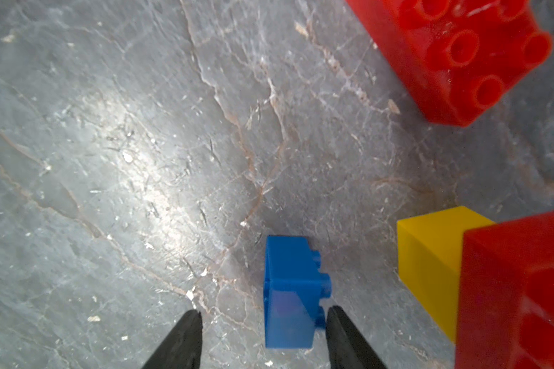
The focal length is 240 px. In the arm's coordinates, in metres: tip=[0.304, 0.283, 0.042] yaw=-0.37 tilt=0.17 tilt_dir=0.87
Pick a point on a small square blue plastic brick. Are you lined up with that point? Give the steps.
Small square blue plastic brick: at (295, 286)
Going straight down, the gripper lands at: (264, 330)
Error right in the picture ≈ 0.011 m
Error up in the picture ≈ 0.020 m
Picture right, in the arm's axes = (cos(yaw), sin(yaw)) = (cos(-0.37), sin(-0.37)) = (0.932, -0.362)
Picture up, in the arm's axes = (-sin(yaw), cos(yaw)) = (0.362, 0.932)
Move = error right * picture right + error up * picture up = 0.011 * (0.932, -0.362) + 0.020 * (0.362, 0.932) = (0.017, 0.015) m
New position = tip + move = (0.304, 0.283) + (0.017, 0.015) = (0.321, 0.298) m
Length of the move = sqrt(0.017^2 + 0.015^2) = 0.023 m
Lined up (within 0.02 m)? 0.023 >= 0.02, so no
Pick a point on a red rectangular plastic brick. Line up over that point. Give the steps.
Red rectangular plastic brick: at (460, 40)
Going straight down, the gripper lands at: (264, 330)
Error right in the picture ≈ 0.061 m
Error up in the picture ≈ 0.098 m
Picture right, in the arm's axes = (cos(yaw), sin(yaw)) = (cos(-0.37), sin(-0.37)) = (0.932, -0.362)
Picture up, in the arm's axes = (-sin(yaw), cos(yaw)) = (0.362, 0.932)
Move = error right * picture right + error up * picture up = 0.061 * (0.932, -0.362) + 0.098 * (0.362, 0.932) = (0.092, 0.069) m
New position = tip + move = (0.304, 0.283) + (0.092, 0.069) = (0.396, 0.352) m
Length of the move = sqrt(0.092^2 + 0.069^2) = 0.115 m
Already lined up (within 0.02 m)? 0.115 >= 0.02, so no
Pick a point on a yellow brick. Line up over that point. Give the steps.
Yellow brick: at (431, 234)
Going straight down, the gripper lands at: (264, 330)
Error right in the picture ≈ 0.071 m
Error up in the picture ≈ 0.032 m
Picture right, in the arm's axes = (cos(yaw), sin(yaw)) = (cos(-0.37), sin(-0.37)) = (0.932, -0.362)
Picture up, in the arm's axes = (-sin(yaw), cos(yaw)) = (0.362, 0.932)
Move = error right * picture right + error up * picture up = 0.071 * (0.932, -0.362) + 0.032 * (0.362, 0.932) = (0.078, 0.004) m
New position = tip + move = (0.304, 0.283) + (0.078, 0.004) = (0.382, 0.287) m
Length of the move = sqrt(0.078^2 + 0.004^2) = 0.078 m
Already lined up (within 0.02 m)? 0.078 >= 0.02, so no
